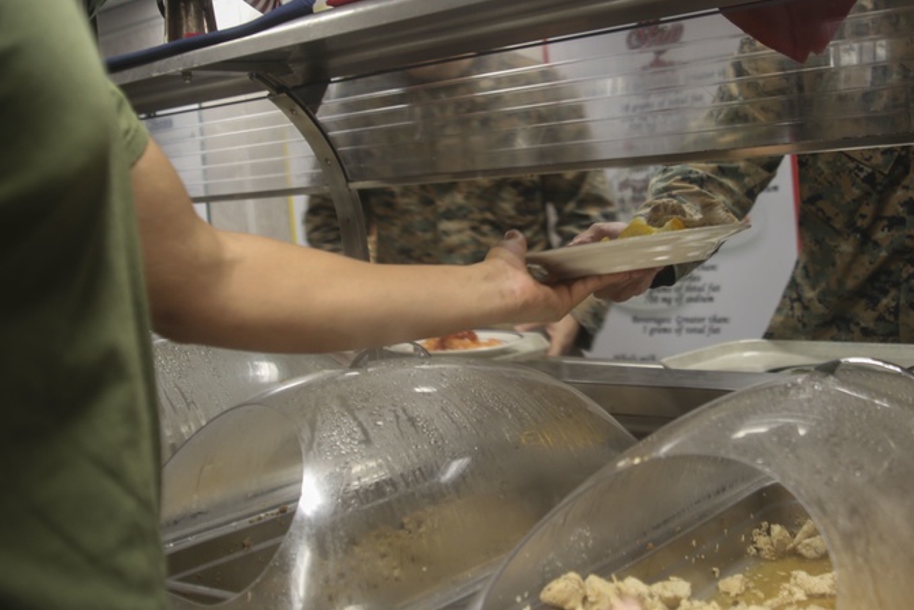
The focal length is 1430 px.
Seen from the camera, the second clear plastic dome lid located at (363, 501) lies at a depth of 144 cm.
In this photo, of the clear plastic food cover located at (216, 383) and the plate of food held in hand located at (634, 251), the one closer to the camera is the plate of food held in hand.
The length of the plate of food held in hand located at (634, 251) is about 23 cm.
